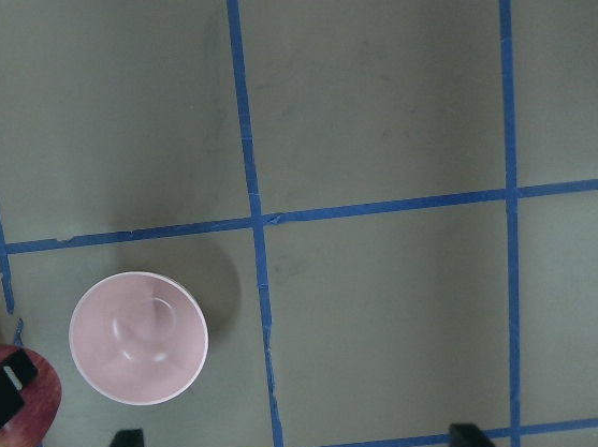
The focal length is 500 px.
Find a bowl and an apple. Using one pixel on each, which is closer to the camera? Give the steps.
Bowl: at (139, 338), depth ~ 48.3 cm
Apple: at (24, 431), depth ~ 33.4 cm
Comparison: 33.4 < 48.3
Answer: apple
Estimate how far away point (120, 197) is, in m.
0.459
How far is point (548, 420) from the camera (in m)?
0.491
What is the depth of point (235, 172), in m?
0.454
